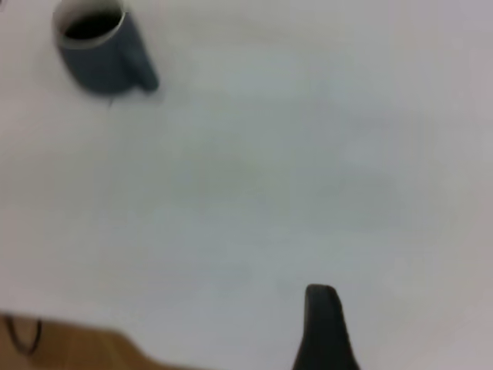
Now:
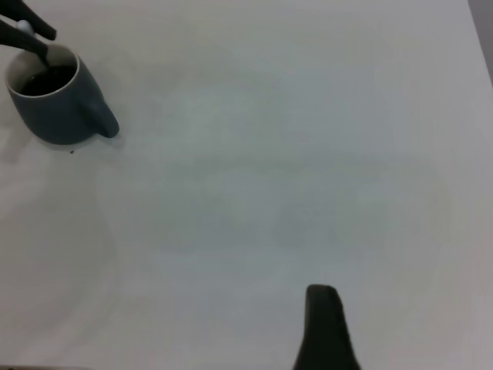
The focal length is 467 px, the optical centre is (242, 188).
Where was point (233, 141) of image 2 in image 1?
[273, 107]
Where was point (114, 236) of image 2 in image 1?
[146, 193]
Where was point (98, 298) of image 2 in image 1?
[127, 252]
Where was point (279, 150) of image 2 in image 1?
[319, 121]
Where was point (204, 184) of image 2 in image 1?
[239, 149]
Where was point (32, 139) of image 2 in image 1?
[72, 86]
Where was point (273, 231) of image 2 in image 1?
[304, 204]
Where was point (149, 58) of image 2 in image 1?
[194, 11]
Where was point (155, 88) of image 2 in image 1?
[198, 43]
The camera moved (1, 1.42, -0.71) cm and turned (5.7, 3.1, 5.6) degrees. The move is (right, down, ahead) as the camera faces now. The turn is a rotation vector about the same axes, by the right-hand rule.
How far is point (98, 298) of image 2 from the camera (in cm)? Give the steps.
In image 1: (127, 252)
Lens distortion: small
Corrected for the turn = (127, 252) rotated by (-5.7, -3.1, -5.6) degrees = (107, 314)
Shift in y = 314 - 298 = 16 px
Pixels from centre = 314 - 188 = 126 px
Depth = (focal length · move down - pixels from centre · move ahead) / shift = (467 · 1.42 - 126 · (-0.71)) / 16 = (663.14 - (-89.46)) / 16 = 752.6 / 16 = 47.0 cm
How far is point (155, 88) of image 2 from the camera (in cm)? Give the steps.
In image 1: (198, 43)
Lens distortion: small
Corrected for the turn = (198, 43) rotated by (-5.7, -3.1, -5.6) degrees = (162, 98)
Shift in y = 98 - 88 = 10 px
Pixels from centre = 98 - 188 = -90 px
Depth = (focal length · move down - pixels from centre · move ahead) / shift = (467 · 1.42 - (-90) · (-0.71)) / 10 = (663.14 - 63.9) / 10 = 599.24 / 10 = 59.9 cm
